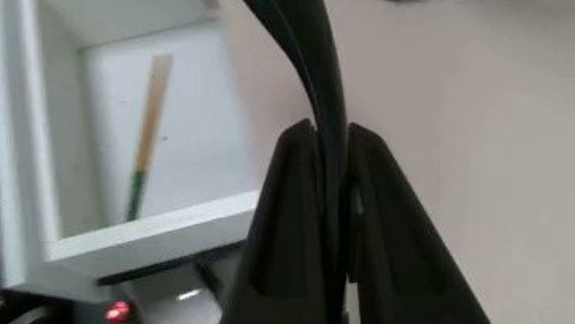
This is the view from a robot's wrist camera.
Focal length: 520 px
(1) What's the camera depth reading for the open drawer at pixel (107, 29) in inches? Leave out the unit.
Solution: 25.3
(2) Relative to the spot at pixel (501, 143), how far back does the spot at pixel (162, 207) sit in inches? Leave out the unit.
Solution: 16.2
(3) In this picture, how far from the camera is the spot at pixel (370, 199) in inches? Leave out the unit.
Solution: 3.8
(4) Q: distance between the open drawer at pixel (107, 29) and the spot at pixel (162, 207) in inches? Leave out the unit.
Solution: 9.3
(5) I'm wondering how far the spot at pixel (53, 70) is from the spot at pixel (399, 304). (in inches) Leave out the unit.
Solution: 22.3
